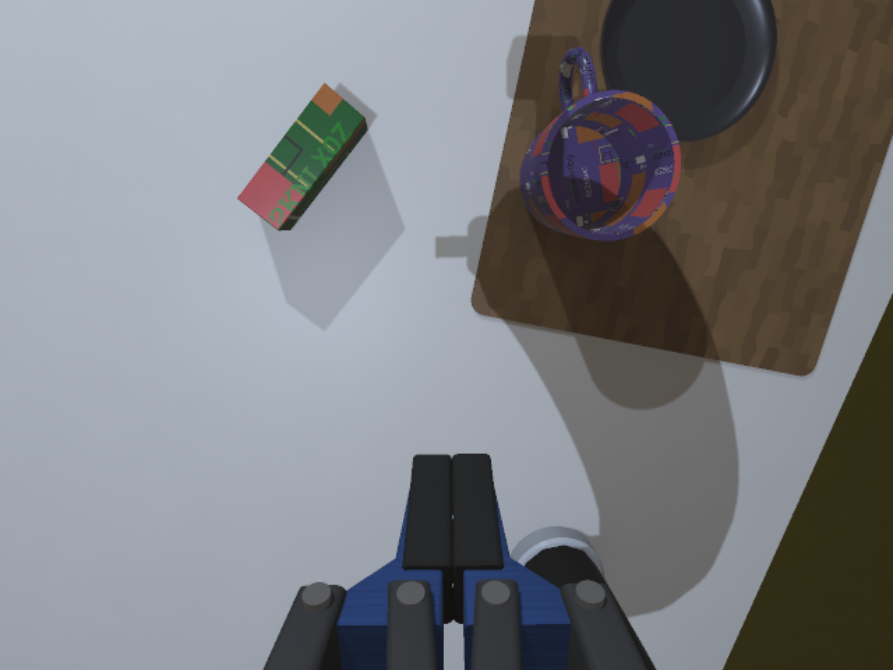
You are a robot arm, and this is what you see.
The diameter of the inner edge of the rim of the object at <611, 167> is 9.0 cm.
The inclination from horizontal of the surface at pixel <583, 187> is 0°.
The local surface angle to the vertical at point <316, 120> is 90°.
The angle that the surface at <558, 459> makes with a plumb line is 90°.
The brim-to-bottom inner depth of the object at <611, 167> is 7.9 cm.
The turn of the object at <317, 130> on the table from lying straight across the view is 51°.
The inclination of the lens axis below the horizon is 78°.
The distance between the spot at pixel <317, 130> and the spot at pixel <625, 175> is 24.7 cm.
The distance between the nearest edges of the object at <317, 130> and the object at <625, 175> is 12.4 cm.
